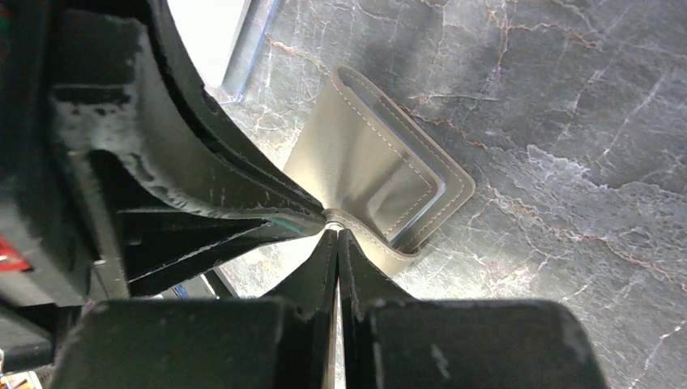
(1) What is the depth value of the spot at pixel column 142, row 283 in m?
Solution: Around 0.117m.
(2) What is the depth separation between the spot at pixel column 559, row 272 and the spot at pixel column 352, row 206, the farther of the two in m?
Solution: Around 0.032m.
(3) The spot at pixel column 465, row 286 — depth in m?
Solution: Around 0.159m.
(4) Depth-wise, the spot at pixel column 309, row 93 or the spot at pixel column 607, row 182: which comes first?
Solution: The spot at pixel column 607, row 182.
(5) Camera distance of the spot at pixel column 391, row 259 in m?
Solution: Around 0.164m.
